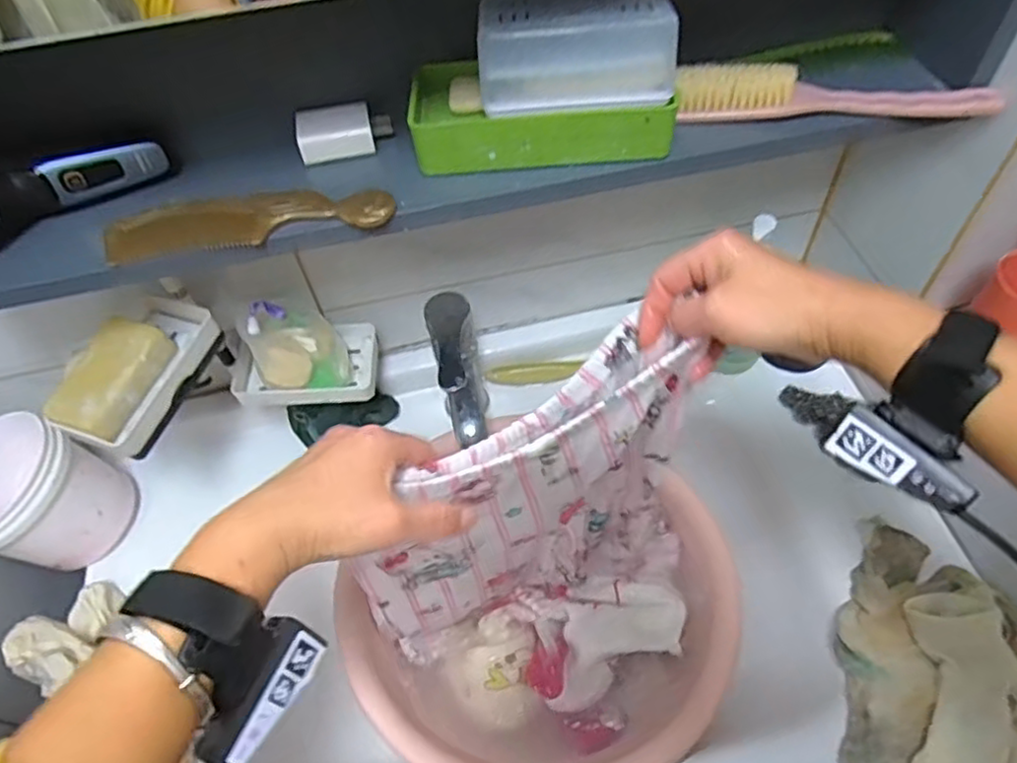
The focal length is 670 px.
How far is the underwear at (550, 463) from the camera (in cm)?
51.5
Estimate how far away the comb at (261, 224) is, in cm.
45.1
